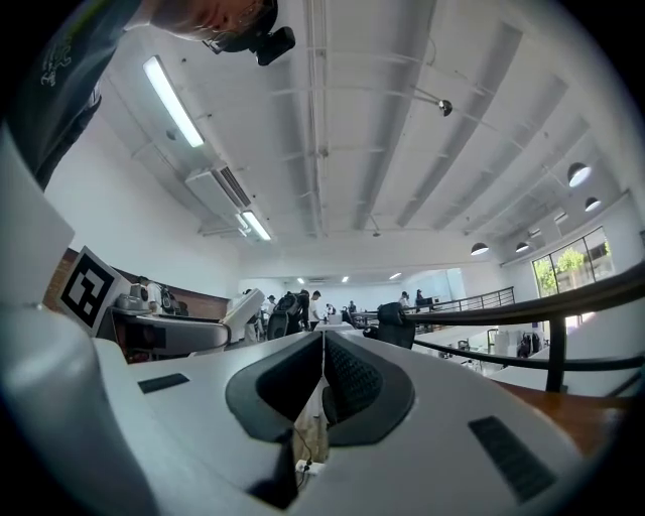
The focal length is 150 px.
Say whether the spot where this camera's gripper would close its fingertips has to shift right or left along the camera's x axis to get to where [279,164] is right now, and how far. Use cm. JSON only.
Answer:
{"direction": "left", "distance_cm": 79.4}

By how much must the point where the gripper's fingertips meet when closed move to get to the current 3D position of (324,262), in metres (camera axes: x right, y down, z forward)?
(0.033, 0.151, 4.820)

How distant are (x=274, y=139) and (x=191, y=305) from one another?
401.8 cm

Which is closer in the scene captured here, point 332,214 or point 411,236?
point 332,214

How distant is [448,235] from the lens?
473.9 cm

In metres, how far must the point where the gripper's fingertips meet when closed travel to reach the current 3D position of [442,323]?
1.09

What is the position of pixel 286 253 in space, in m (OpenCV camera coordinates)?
(-1.226, -0.095, 5.034)

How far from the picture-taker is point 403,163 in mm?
2707

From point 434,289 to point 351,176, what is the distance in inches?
215.34

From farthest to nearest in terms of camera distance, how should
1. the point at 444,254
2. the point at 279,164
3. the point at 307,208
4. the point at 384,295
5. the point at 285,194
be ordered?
1. the point at 384,295
2. the point at 444,254
3. the point at 307,208
4. the point at 285,194
5. the point at 279,164

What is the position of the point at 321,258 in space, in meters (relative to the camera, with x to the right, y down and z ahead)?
(-0.039, 0.073, 4.959)

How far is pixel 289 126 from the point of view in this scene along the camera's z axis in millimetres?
1869

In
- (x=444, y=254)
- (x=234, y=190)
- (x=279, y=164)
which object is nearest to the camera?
(x=234, y=190)

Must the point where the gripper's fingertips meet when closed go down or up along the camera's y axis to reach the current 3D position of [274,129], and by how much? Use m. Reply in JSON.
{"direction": "up", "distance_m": 1.996}

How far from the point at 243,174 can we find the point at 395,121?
2884 mm

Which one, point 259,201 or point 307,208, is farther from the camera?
point 307,208

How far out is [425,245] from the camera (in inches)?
187.26

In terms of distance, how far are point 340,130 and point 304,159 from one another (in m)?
0.77

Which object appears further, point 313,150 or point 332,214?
point 332,214

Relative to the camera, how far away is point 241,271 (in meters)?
4.95

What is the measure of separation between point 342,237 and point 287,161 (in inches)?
122.27

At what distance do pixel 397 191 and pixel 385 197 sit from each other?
338 mm

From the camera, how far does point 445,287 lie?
512.7 cm

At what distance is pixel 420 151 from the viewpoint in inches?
93.75

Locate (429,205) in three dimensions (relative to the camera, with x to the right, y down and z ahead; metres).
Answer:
(3.128, -1.504, 3.818)

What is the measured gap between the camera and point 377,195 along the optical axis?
3.27 m

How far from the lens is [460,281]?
15.132 ft
